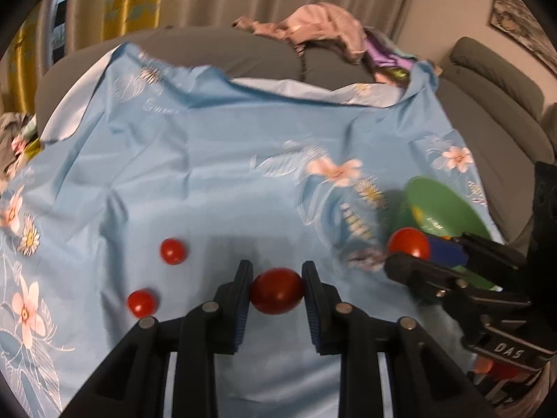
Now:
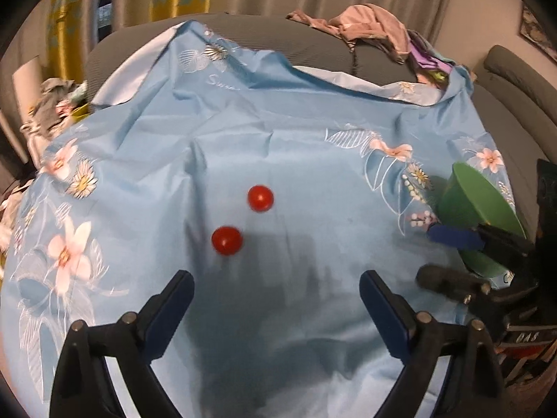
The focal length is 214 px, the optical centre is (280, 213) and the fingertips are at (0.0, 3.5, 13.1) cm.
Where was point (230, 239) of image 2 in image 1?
[144, 303]
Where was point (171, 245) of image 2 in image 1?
[95, 312]
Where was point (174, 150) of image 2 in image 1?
[95, 206]
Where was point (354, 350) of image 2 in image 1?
[268, 411]
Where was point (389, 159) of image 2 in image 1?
[327, 185]
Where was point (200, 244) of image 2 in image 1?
[118, 308]
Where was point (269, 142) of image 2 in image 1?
[188, 183]
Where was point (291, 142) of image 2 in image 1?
[212, 179]
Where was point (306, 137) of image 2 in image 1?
[229, 171]
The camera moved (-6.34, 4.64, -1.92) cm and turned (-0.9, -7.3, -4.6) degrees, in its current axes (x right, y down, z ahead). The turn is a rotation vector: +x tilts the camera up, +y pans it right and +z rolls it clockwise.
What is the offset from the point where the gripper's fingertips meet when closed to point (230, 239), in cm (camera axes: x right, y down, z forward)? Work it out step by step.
Same point in image 1: (144, 303)
Lens distortion: too large to triangulate
Estimated depth ≈ 17.9 cm
Right of the camera = (x - centre x) × depth / focal length = (230 - 280) × 17.9 / 214 = -4.2 cm
Down from the camera = (y - centre y) × depth / focal length = (239 - 213) × 17.9 / 214 = 2.2 cm
Offset = (right, down, depth) - fingertips = (-4.2, 2.2, 17.9) - (0.0, 3.5, 13.1) = (-4.2, -1.3, 4.8) cm
Between the fingers? no
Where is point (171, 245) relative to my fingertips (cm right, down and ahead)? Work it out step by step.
Same point in image 1: (95, 312)
Lens distortion: too large to triangulate
Estimated depth ≈ 16.1 cm
Right of the camera ≈ -9.1 cm
Down from the camera ≈ 2.7 cm
Offset = (right, down, depth) - fingertips = (-9.1, 2.7, 16.1) - (0.0, 3.5, 13.1) = (-9.1, -0.8, 3.0) cm
Between the fingers? no
